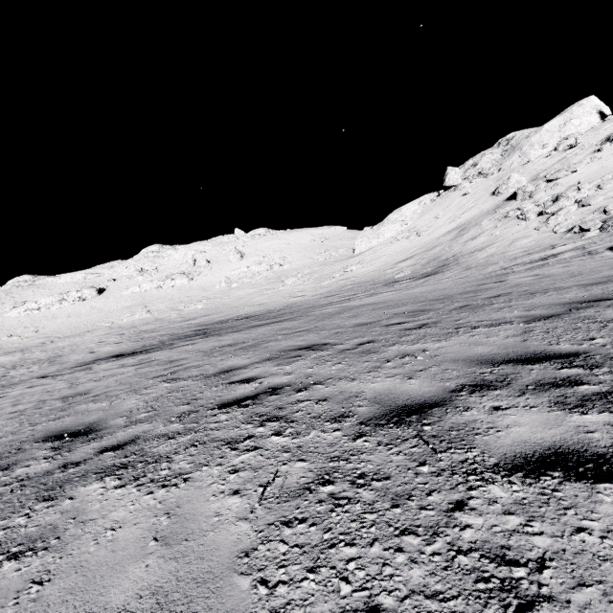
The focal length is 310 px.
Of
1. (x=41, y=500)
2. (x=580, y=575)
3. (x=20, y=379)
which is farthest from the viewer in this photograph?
(x=20, y=379)

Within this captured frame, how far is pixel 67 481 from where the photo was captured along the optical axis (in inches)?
108

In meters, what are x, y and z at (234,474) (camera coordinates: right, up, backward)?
(-0.54, -1.26, -2.30)

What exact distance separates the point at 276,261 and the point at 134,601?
173 ft

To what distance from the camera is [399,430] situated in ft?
8.05

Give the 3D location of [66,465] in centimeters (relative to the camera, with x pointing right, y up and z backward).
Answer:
(-245, -162, -313)

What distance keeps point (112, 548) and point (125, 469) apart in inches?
40.8

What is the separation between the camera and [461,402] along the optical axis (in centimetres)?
271

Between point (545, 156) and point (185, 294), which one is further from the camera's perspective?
point (185, 294)

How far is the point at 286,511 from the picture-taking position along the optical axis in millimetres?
1808

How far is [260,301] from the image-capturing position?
3597 cm

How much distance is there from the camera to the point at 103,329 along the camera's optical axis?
125ft

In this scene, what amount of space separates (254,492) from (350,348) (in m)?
3.85

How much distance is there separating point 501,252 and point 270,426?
23.8 m

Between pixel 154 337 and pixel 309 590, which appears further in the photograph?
pixel 154 337

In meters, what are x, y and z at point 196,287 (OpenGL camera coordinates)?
(-17.78, 3.03, -49.69)

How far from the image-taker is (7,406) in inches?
325

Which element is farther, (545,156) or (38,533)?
(545,156)

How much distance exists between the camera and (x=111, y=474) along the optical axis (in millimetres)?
2688

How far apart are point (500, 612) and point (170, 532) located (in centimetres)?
170

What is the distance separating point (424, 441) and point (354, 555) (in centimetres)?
104

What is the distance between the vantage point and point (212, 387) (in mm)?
5043

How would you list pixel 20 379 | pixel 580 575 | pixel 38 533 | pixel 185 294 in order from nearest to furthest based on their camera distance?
1. pixel 580 575
2. pixel 38 533
3. pixel 20 379
4. pixel 185 294
